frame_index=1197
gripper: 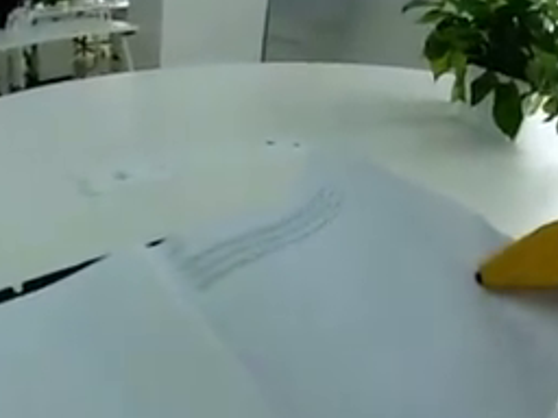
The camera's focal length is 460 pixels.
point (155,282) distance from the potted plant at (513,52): 71.8cm
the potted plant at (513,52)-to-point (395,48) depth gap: 212.9cm
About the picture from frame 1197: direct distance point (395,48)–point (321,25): 67.0cm
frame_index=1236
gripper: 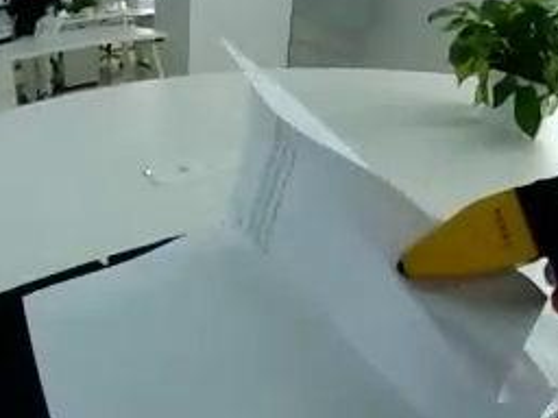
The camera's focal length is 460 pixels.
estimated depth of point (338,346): 28.0cm
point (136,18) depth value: 499.3cm
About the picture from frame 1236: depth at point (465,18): 87.0cm
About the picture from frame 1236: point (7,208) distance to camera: 45.7cm
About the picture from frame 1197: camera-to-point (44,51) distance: 413.8cm
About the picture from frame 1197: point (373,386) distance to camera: 23.4cm
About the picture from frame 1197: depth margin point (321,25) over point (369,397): 300.7cm
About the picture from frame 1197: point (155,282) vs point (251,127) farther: Point (251,127)
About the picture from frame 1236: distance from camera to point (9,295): 32.1cm
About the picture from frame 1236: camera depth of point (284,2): 292.2cm
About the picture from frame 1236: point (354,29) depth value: 322.3cm
